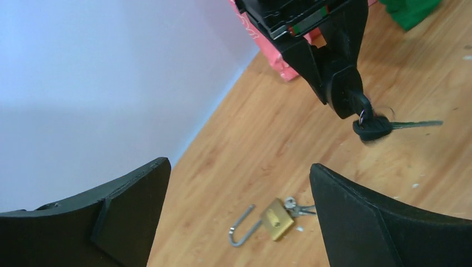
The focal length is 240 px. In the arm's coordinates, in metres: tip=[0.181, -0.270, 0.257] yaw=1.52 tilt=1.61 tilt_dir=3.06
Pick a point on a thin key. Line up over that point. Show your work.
Thin key: pixel (428, 123)
Where the gripper would land: (371, 258)
Gap right in the image ≈ 0.124 m
Gap up in the image ≈ 0.137 m
Image right, in the arm's axes = (cos(yaw), sin(yaw)) = (cos(1.52), sin(1.52)) = (0.051, 0.999)
Image up, in the arm's axes = (-sin(yaw), cos(yaw)) = (-0.999, 0.051)
Move = gap right * image right + gap up * image up = 0.124 * (0.051, 0.999) + 0.137 * (-0.999, 0.051) = (-0.131, 0.131) m
New position = tip + move = (0.181, -0.270) + (-0.131, 0.131) = (0.050, -0.139) m
Length of the move = sqrt((-0.131)^2 + 0.131^2) = 0.185 m
Lined up before moving (within 0.02 m)? 0.185 >= 0.02, so no
